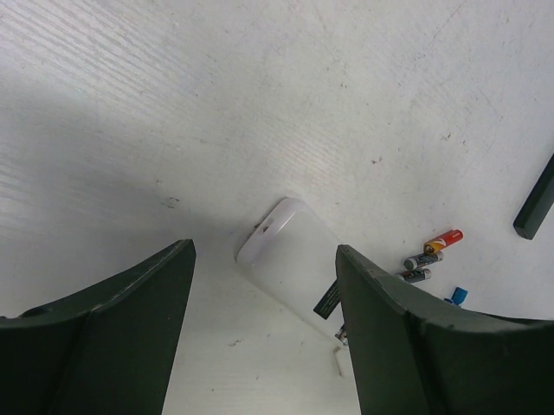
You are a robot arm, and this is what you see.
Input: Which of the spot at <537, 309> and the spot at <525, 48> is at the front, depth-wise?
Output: the spot at <525, 48>
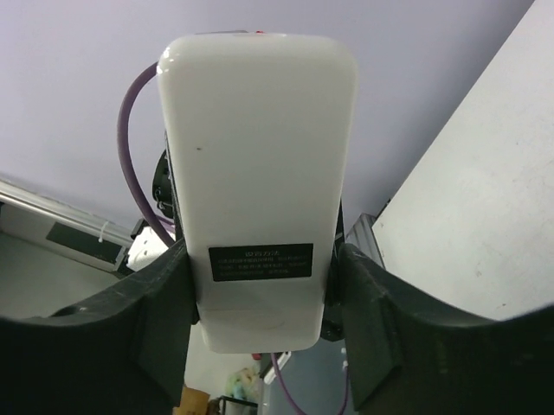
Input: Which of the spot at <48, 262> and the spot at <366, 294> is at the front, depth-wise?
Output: the spot at <366, 294>
